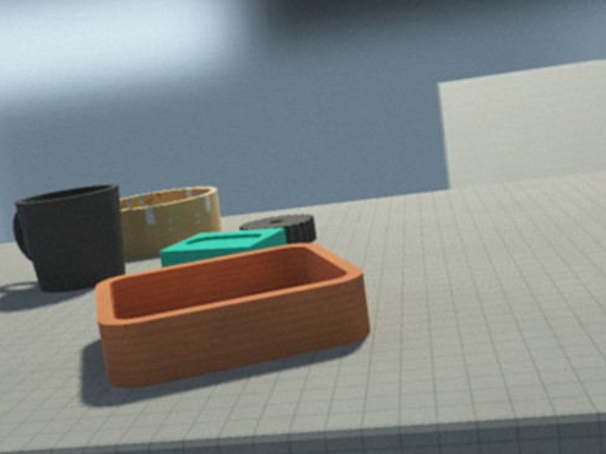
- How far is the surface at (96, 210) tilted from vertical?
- 5°.
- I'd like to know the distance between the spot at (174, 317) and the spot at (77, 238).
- 23 centimetres.
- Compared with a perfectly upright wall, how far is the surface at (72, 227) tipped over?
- 5°.
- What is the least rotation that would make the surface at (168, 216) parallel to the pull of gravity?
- 2°.
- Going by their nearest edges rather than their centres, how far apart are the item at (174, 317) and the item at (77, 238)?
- 12 centimetres.
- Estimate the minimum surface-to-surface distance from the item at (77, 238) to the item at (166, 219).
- 3 centimetres.
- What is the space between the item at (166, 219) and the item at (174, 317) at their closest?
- 20 centimetres.
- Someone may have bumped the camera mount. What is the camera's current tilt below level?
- 10°.
